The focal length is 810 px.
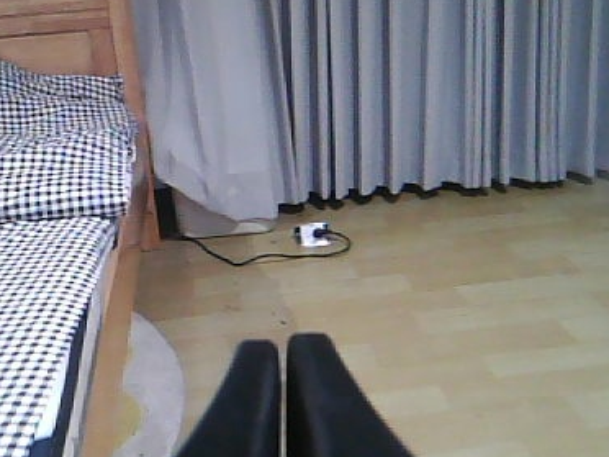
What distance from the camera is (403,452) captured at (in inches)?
3.36

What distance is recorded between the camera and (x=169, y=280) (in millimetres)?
2487

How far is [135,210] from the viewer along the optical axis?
2043 mm

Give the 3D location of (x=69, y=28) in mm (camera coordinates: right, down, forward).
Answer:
(-715, -609, 2433)

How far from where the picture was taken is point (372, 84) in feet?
9.409

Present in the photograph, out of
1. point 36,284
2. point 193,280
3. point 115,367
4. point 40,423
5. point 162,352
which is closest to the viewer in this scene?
point 40,423

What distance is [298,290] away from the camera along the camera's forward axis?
2386mm

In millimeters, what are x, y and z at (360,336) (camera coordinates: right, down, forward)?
(146, 279, 2119)

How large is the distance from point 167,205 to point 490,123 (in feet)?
3.917

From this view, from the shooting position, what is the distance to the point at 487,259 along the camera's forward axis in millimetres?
2524

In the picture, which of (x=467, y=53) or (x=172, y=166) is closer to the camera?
(x=172, y=166)

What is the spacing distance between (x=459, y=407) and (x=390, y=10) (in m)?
1.495

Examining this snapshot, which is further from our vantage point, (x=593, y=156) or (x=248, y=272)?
(x=593, y=156)

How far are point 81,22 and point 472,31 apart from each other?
1329 mm

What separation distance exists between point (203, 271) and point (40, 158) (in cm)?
89.7

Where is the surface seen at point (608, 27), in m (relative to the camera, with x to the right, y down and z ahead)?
(1.084, -0.722, 2.922)

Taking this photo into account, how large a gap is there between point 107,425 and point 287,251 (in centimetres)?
139.2

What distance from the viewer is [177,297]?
7.787 ft

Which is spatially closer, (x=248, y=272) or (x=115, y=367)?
(x=115, y=367)

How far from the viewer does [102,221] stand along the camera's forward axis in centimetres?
162.8

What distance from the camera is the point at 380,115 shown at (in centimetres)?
292.9

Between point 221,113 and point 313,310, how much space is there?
783 millimetres

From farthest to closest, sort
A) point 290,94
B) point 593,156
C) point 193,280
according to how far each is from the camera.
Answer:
point 593,156 > point 290,94 > point 193,280
